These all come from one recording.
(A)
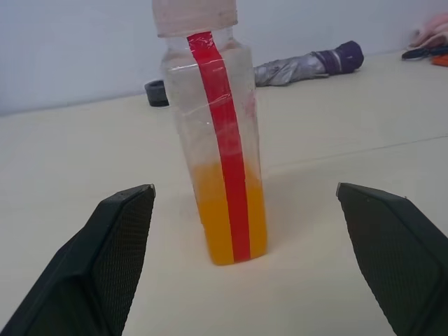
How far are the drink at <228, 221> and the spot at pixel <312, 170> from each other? 13.1 cm
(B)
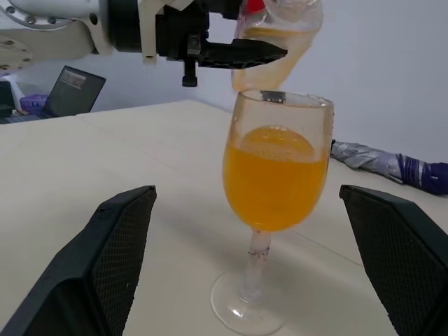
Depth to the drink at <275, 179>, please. 17.0 cm
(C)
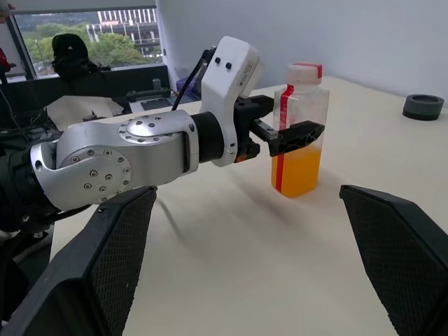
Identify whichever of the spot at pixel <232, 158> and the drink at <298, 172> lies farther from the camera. the drink at <298, 172>
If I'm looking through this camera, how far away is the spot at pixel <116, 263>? 6.7 cm
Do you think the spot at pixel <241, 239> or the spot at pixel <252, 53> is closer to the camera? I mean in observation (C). the spot at pixel <252, 53>
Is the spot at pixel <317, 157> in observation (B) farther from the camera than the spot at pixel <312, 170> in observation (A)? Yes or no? no
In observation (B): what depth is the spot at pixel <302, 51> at 25.0 cm
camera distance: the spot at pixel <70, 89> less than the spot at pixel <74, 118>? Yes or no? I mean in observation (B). no
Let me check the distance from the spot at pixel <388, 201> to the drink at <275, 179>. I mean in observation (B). 9.4 cm
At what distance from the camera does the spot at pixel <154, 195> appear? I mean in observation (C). 10.2 cm
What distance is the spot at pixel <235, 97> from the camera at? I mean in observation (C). 25.0 cm
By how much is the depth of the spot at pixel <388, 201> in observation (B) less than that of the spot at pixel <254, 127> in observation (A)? 7.1 cm
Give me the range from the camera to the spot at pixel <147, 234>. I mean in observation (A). 9.5 cm
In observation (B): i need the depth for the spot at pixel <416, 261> 6.5 cm
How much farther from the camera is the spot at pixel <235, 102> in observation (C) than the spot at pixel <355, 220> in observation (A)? 18.2 cm
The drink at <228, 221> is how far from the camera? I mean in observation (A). 17.1 cm
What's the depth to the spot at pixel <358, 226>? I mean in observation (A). 9.0 cm
